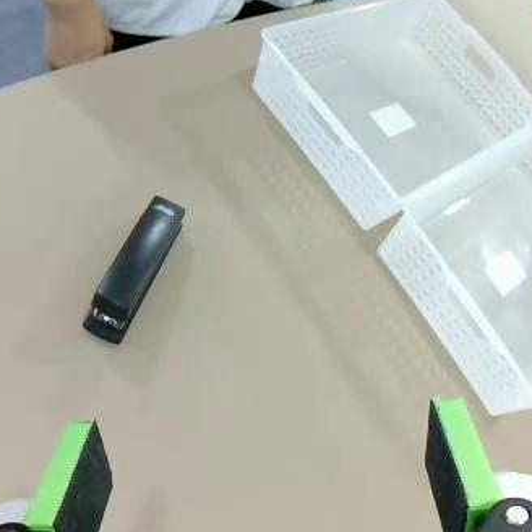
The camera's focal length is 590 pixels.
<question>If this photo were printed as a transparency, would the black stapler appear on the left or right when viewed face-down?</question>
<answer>right</answer>
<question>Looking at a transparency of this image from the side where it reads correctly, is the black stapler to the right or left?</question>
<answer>left</answer>
